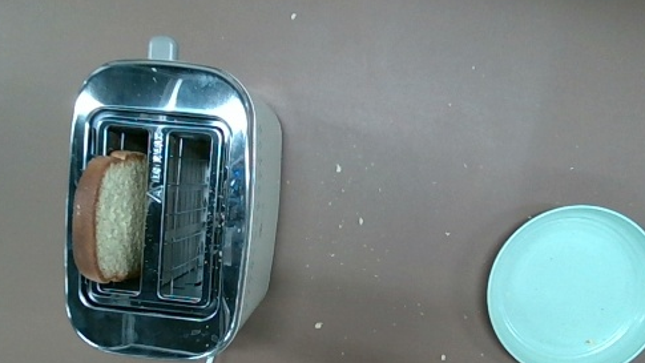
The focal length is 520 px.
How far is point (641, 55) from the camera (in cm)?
56.6
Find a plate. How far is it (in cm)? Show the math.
Pixel: (579, 287)
Edges: (513, 356), (640, 229)
Span in pixels = √((640 − 513)² + (356 − 229)²) = 180 px
Actual span ≈ 20.0 cm
Distance = focal length × actual span / span in pixels = 520 × 20.0 / 180 = 57.8 cm
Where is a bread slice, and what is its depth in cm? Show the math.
Pixel: (108, 209)
Edges: (105, 282), (113, 152)
Span in pixels = √((113 − 105)² + (282 − 152)²) = 130 px
Actual span ≈ 10.3 cm
Distance = focal length × actual span / span in pixels = 520 × 10.3 / 130 = 41.2 cm
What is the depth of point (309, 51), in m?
0.583
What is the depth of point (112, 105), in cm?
41.3
